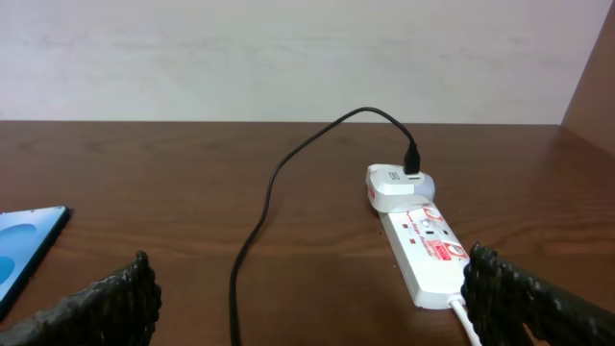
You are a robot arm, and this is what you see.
### Please report the distance between the fingertips and the phone.
A) 378 millimetres B) 267 millimetres
A

